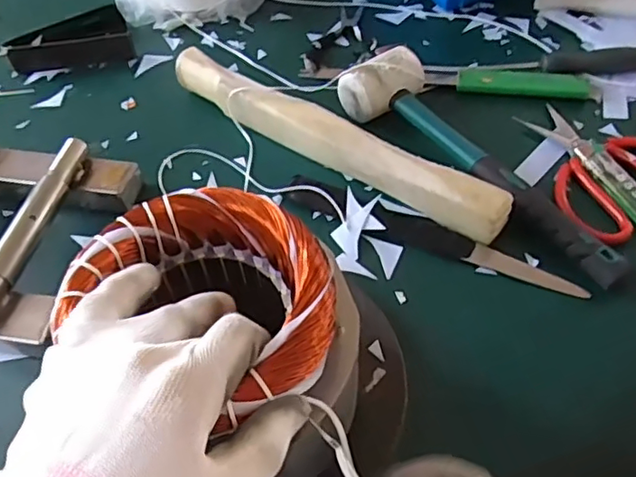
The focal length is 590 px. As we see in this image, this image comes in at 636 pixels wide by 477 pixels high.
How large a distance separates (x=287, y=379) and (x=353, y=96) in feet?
1.074

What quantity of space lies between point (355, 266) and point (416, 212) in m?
0.068

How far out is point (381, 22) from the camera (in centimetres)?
64.4

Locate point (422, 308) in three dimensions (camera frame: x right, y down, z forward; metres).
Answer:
(0.076, 0.051, 0.433)

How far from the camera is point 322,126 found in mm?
493

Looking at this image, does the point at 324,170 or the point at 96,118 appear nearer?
the point at 324,170

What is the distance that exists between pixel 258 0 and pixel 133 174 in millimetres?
293

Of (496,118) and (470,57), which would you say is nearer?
(496,118)

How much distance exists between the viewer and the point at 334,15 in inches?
25.51

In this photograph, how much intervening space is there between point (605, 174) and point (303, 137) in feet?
0.802

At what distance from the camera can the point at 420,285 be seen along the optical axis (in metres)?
0.441

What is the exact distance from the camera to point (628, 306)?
0.420 m

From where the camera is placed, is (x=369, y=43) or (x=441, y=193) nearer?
(x=441, y=193)

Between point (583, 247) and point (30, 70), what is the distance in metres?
0.557

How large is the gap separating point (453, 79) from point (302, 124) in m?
0.161

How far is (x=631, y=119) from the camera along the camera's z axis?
525mm

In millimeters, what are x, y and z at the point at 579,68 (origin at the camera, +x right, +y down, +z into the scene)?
(247, -161, 568)

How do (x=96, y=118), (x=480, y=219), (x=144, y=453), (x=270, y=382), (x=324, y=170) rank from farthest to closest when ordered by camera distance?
(x=96, y=118), (x=324, y=170), (x=480, y=219), (x=270, y=382), (x=144, y=453)

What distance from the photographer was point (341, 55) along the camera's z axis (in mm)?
616

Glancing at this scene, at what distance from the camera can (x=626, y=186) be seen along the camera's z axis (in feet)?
1.525

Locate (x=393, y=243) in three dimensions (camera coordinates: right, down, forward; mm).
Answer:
(58, 4, 460)

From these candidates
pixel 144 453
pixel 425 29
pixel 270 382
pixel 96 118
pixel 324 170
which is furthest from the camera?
pixel 425 29

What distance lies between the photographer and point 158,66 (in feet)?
2.016
